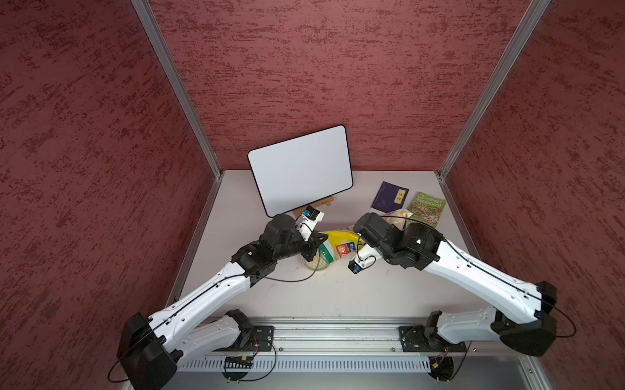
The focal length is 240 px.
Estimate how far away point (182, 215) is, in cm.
95.4
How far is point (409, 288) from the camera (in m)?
0.947
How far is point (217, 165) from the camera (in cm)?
122.5
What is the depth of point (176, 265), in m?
0.930
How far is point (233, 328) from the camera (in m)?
0.618
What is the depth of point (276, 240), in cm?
55.7
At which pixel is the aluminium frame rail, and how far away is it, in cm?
(295, 330), 77.9 cm
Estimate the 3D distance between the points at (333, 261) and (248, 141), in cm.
70.6
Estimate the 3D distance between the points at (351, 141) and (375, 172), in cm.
23.4
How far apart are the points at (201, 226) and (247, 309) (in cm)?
45.7
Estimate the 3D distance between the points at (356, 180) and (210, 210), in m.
0.712
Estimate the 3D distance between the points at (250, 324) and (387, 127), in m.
0.927
